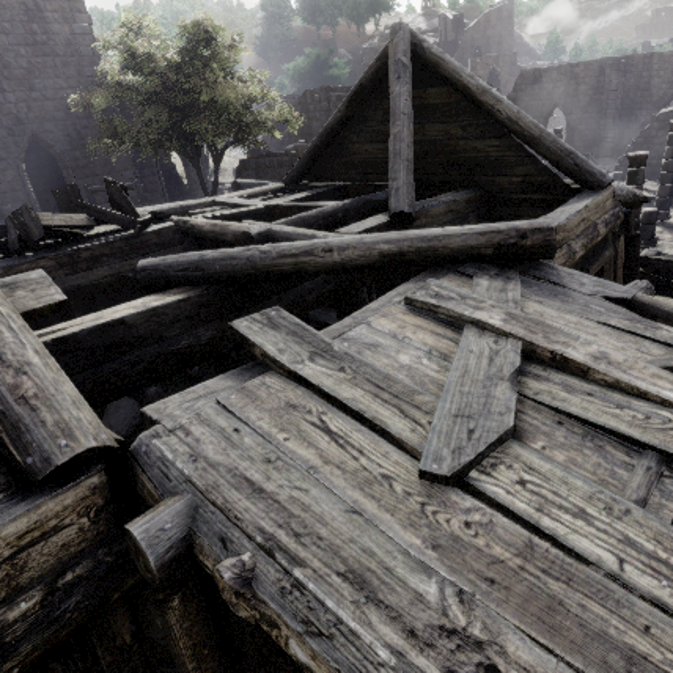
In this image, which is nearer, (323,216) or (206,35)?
(323,216)

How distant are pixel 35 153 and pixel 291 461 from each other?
30781 mm

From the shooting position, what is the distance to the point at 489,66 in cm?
6276

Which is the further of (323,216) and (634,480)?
(323,216)

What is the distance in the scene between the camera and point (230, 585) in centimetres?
241

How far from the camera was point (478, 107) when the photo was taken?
969cm

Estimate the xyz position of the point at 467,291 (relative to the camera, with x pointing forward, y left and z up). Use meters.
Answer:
(4.66, -1.26, 0.43)

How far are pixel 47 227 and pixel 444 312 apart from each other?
23.1 feet

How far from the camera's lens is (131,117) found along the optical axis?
86.7ft

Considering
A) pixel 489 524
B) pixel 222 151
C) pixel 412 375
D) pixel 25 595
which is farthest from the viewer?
pixel 222 151

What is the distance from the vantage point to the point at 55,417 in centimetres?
294

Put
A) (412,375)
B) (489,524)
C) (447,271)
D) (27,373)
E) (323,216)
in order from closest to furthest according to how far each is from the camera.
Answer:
(489,524), (27,373), (412,375), (447,271), (323,216)

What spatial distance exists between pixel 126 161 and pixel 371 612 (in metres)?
27.3

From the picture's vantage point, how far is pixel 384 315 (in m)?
4.50

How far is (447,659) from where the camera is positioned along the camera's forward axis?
2.05 meters

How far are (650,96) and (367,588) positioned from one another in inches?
1696

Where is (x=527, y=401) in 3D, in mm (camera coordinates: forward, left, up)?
(3440, -1354, -457)

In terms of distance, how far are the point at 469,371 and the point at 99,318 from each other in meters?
3.83

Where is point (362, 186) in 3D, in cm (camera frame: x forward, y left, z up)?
(1238, -69, 373)

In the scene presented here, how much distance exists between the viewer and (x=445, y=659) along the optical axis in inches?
80.9

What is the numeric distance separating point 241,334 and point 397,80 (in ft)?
24.7

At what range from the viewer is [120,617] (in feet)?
10.5
